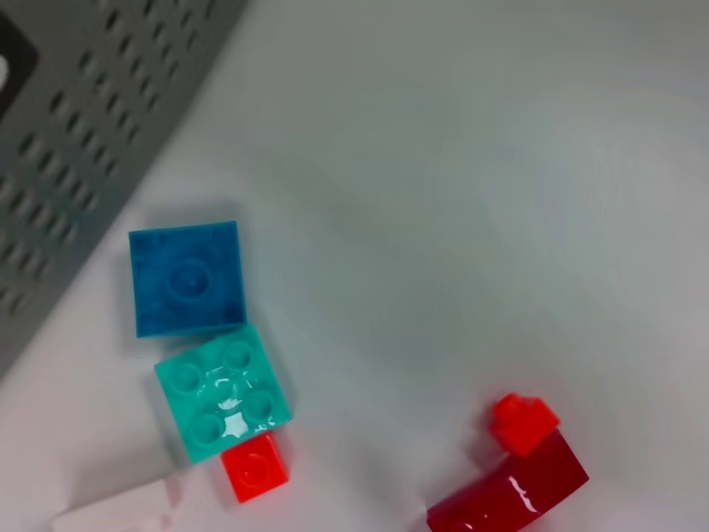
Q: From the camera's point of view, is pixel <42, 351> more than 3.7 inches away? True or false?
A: True.
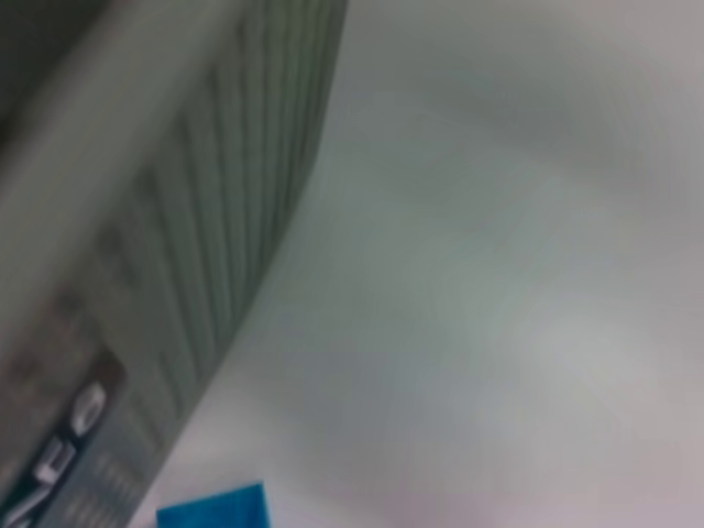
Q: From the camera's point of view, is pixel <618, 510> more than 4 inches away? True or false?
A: True.
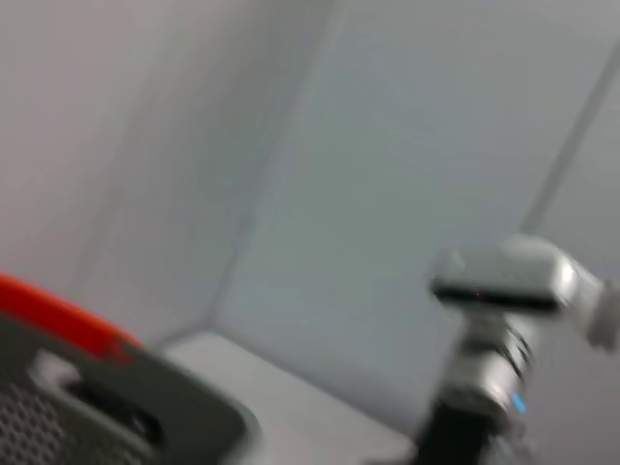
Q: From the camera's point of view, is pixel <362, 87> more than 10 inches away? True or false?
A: True.
